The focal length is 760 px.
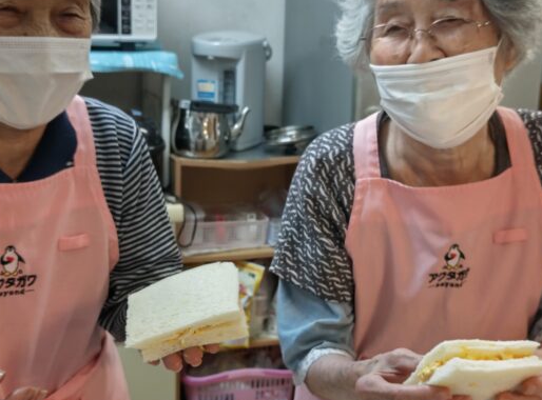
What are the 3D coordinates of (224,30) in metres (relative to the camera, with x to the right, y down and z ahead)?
(-0.18, -0.68, 3.05)

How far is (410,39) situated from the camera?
3.98 feet

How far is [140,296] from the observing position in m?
1.09

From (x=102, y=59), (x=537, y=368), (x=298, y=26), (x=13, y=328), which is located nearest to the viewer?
(x=537, y=368)

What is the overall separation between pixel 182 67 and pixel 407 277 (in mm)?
2001

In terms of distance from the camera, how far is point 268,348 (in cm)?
290

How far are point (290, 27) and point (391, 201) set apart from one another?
1.97 meters

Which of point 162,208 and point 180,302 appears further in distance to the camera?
point 162,208

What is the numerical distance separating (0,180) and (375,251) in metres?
0.58

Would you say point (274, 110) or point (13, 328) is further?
point (274, 110)

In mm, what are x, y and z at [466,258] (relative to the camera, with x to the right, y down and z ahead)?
(332, 99, 1260)

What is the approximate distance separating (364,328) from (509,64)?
0.52 m

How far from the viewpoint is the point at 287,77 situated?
316 centimetres

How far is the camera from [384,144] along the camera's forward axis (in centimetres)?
131

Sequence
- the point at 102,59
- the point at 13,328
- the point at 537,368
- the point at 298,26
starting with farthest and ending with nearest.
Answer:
the point at 298,26 → the point at 102,59 → the point at 13,328 → the point at 537,368

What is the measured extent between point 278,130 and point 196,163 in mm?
402

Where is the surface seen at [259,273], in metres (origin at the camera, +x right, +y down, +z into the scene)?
(-0.04, 0.26, 2.66)

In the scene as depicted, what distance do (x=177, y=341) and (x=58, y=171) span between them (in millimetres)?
338

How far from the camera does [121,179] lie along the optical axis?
1.21 m

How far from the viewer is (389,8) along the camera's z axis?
1.21m

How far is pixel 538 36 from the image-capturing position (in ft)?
4.19

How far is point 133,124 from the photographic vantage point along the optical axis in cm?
127

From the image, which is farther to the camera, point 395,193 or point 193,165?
point 193,165
